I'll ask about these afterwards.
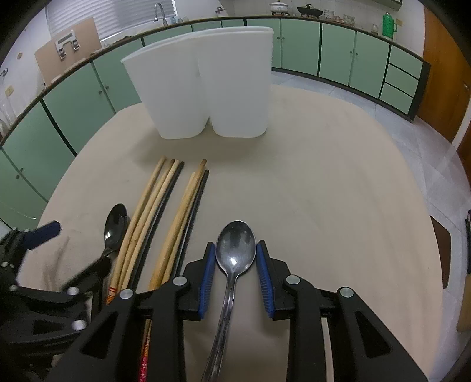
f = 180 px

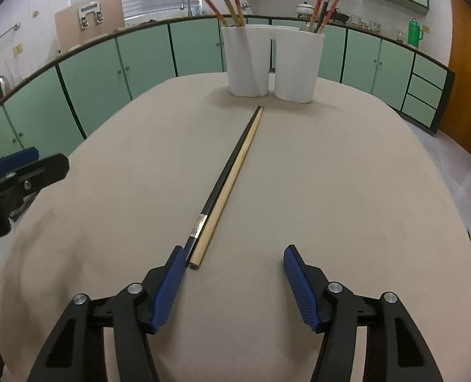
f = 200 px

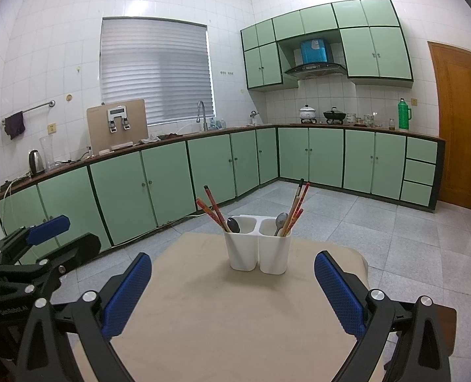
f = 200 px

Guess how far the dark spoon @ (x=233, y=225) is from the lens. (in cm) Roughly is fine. 47
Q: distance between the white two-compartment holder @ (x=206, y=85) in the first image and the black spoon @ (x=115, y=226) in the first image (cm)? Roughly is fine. 15
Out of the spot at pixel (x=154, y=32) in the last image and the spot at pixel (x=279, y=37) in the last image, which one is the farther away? spot at pixel (x=279, y=37) in the last image
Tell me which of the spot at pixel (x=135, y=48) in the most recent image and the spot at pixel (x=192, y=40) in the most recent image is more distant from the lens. spot at pixel (x=192, y=40) in the most recent image
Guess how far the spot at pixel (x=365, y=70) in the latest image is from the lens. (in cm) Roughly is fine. 153
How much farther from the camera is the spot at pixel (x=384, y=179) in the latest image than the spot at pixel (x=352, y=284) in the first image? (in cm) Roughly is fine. 162
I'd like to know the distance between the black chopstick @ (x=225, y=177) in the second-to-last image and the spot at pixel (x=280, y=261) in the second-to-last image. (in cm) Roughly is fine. 8
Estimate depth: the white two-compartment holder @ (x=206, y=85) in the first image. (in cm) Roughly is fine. 14
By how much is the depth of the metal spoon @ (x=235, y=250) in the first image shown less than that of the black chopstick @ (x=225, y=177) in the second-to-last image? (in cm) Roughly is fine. 5
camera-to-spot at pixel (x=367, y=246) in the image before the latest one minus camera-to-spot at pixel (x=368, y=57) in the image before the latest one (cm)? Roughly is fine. -119
